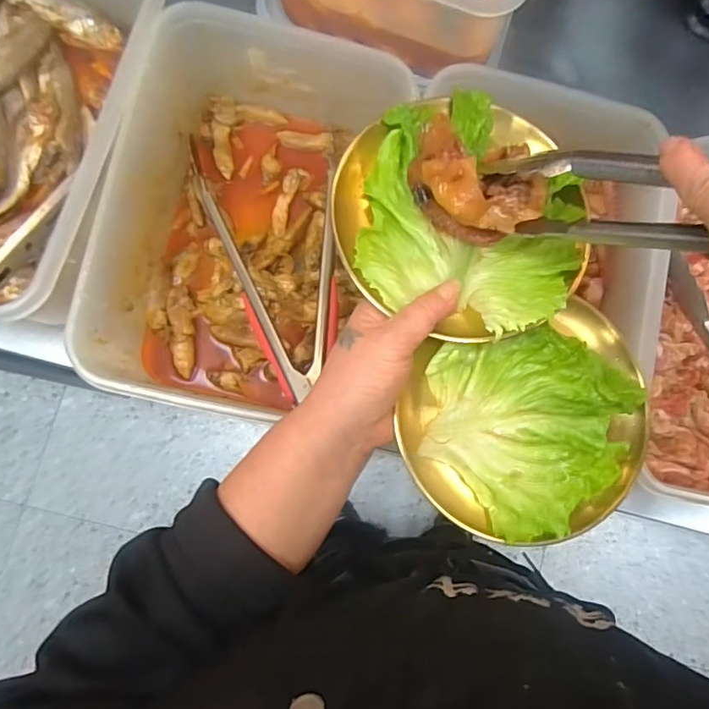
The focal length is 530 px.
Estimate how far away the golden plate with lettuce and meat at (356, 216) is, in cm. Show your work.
Edge pixels: (334, 247), (589, 247)
True size ≈ 15.5 cm
Apparent size = 589 - 334 = 255 px
Distance = focal length × true size / apparent size = 530 × 15.5 / 255 = 32.2 cm
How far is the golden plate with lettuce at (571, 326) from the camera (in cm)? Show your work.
Edge pixels: (394, 422), (647, 422)
True size ≈ 16.1 cm
Apparent size = 647 - 394 = 253 px
Distance = focal length × true size / apparent size = 530 × 16.1 / 253 = 33.7 cm
